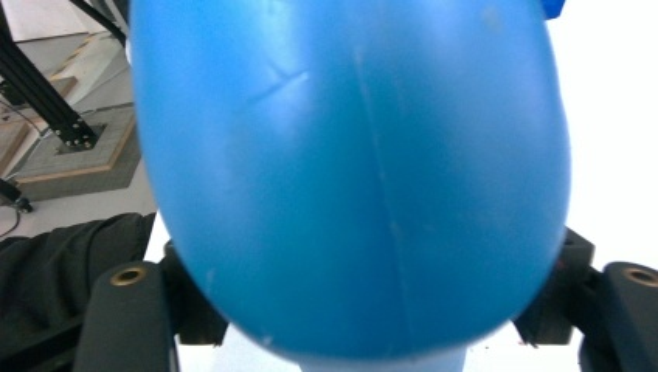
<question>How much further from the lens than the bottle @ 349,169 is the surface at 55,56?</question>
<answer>About 217.9 centimeters.</answer>
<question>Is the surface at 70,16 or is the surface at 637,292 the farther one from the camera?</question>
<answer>The surface at 70,16 is more distant.</answer>
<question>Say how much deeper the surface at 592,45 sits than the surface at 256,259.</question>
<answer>24.9 centimeters.</answer>
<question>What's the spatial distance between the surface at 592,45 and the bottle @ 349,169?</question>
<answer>Estimated: 36.7 centimeters.</answer>
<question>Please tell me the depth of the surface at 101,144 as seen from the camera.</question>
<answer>Around 144.0 centimeters.</answer>
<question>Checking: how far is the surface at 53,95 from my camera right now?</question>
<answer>132.1 centimeters, roughly.</answer>
